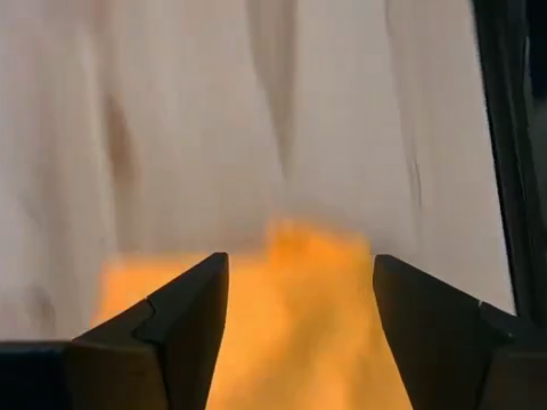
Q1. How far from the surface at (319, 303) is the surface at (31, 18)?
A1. Approximately 245 mm.

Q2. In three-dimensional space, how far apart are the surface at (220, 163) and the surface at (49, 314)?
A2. Approximately 139 mm.

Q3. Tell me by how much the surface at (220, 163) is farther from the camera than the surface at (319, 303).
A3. Approximately 44 mm.

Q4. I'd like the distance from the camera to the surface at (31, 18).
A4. Approximately 230 mm.

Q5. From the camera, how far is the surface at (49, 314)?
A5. Approximately 223 mm.

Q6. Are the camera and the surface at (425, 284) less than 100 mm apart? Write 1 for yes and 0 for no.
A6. 1

